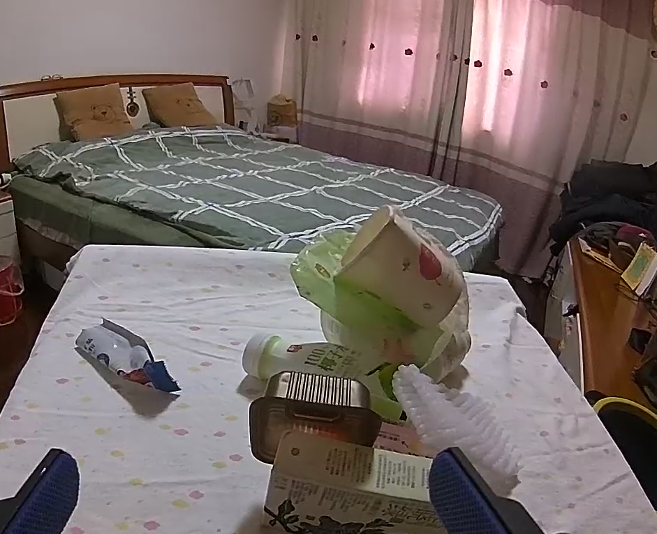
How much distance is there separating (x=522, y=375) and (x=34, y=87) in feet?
8.18

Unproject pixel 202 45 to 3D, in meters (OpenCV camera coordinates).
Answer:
(-0.839, -1.688, 2.812)

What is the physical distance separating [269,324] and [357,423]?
0.25 meters

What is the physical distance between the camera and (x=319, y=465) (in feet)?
0.69

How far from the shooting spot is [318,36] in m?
3.33

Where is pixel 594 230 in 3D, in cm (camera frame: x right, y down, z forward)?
(150.5, -26.6, 207.9)

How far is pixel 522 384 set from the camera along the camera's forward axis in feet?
1.45

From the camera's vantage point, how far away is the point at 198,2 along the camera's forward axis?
263.4cm

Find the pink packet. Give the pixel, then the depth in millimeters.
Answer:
(398,433), 288 millimeters

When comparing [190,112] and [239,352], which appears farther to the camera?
[190,112]

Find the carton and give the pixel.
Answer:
(350, 495)

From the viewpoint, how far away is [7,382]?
1186mm

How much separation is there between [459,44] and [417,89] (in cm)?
51.3

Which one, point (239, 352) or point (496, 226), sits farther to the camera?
point (496, 226)

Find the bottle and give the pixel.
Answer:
[320, 359]

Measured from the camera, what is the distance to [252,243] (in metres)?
1.15

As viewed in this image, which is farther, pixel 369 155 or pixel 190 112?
pixel 369 155

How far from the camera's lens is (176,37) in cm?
259.0

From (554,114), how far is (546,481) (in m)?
3.05

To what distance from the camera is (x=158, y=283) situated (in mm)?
485

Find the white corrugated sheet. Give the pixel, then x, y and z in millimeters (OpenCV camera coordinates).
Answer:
(461, 428), at (93, 103, 265)
